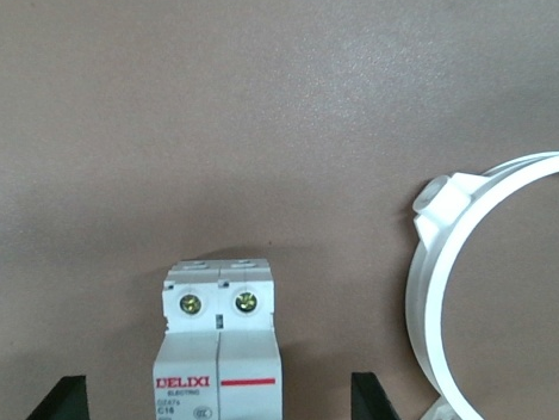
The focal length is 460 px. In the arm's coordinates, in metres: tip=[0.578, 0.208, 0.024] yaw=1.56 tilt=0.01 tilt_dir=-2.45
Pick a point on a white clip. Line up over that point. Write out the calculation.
White clip: pixel (433, 321)
Going straight down, the gripper lands at: (219, 383)
Offset right in the picture ≈ 0.080 m
Offset up in the picture ≈ 0.018 m
Picture right, in the arm's axes = (cos(yaw), sin(yaw)) = (cos(1.56), sin(1.56)) = (0.011, 1.000)
Picture up, in the arm's axes = (-sin(yaw), cos(yaw)) = (-1.000, 0.011)
Move = offset right · picture right + offset up · picture up = 0.080 · (0.011, 1.000) + 0.018 · (-1.000, 0.011) = (-0.017, 0.080) m
Goal = tip + move = (0.578, 0.208) + (-0.017, 0.080) = (0.561, 0.288) m
Length of the move = √((-0.017)² + 0.080²) = 0.082 m
Lined up before moving (within 0.02 m)? 0.082 ≥ 0.02, so no
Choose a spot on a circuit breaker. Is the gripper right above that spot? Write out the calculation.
Circuit breaker: pixel (218, 396)
Going straight down, the gripper lands at: (219, 383)
Offset right in the picture ≈ 0.002 m
Offset up in the picture ≈ 0.013 m, ignoring height (the point only appears below the landing spot because of the viewpoint)
Picture right, in the arm's axes = (cos(yaw), sin(yaw)) = (cos(1.56), sin(1.56)) = (0.011, 1.000)
Picture up, in the arm's axes = (-sin(yaw), cos(yaw)) = (-1.000, 0.011)
Move = offset right · picture right + offset up · picture up = 0.002 · (0.011, 1.000) + 0.013 · (-1.000, 0.011) = (-0.013, 0.002) m
Goal = tip + move = (0.578, 0.208) + (-0.013, 0.002) = (0.565, 0.210) m
Length of the move = √((-0.013)² + 0.002²) = 0.013 m
Lined up (within 0.02 m)? 0.013 < 0.02, so yes
